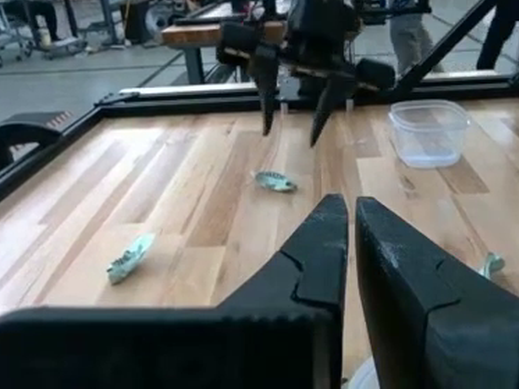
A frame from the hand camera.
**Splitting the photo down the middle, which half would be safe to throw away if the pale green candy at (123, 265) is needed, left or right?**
right

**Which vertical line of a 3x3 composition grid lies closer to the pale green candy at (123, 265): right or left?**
left

